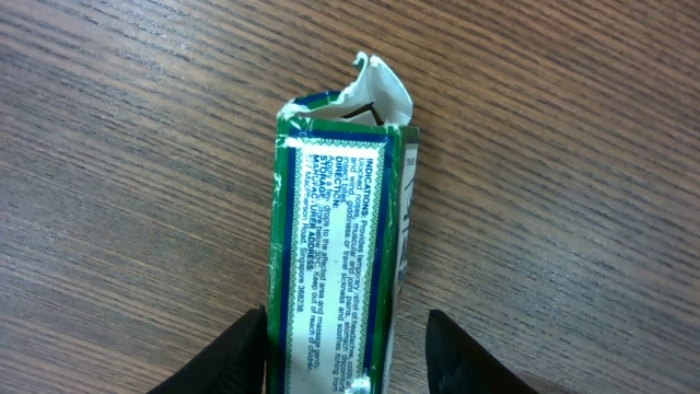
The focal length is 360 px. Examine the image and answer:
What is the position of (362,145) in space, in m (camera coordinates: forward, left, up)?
(0.069, -0.003, 0.010)

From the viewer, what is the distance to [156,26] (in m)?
0.095

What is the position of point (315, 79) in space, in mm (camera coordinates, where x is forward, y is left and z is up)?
(98, 9, 32)

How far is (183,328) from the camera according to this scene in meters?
0.113

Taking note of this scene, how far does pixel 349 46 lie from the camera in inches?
3.77

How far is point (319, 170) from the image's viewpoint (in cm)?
6.9

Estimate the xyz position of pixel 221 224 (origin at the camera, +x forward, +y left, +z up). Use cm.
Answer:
(10.6, 3.7, -0.9)

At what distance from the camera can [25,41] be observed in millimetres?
95

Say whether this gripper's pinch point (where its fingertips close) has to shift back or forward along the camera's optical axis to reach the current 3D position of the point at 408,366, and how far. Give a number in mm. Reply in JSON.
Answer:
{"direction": "forward", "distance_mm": 21}

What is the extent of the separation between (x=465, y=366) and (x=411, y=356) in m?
0.054

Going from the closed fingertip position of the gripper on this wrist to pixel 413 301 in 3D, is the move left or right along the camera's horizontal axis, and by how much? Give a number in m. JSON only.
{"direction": "right", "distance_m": 0.021}

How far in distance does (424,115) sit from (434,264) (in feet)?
0.146

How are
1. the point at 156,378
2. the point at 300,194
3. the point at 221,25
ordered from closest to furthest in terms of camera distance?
the point at 300,194 → the point at 221,25 → the point at 156,378

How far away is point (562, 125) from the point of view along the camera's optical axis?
0.329 ft

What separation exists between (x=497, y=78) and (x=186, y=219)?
0.098 metres

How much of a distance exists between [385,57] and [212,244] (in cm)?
7.4

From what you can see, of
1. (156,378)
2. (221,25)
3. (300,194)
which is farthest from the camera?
(156,378)

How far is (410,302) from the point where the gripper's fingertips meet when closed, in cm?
2.6

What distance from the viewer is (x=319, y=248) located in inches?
2.85

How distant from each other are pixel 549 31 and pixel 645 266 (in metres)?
0.078

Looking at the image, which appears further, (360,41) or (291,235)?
(360,41)

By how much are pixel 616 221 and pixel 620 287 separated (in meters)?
0.022

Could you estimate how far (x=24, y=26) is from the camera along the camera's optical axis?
95 millimetres

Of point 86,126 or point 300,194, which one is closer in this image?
point 300,194

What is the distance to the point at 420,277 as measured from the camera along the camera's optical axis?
0.359 ft

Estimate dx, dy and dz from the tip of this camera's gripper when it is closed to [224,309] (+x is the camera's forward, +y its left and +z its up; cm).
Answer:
(1.7, 3.8, -0.1)
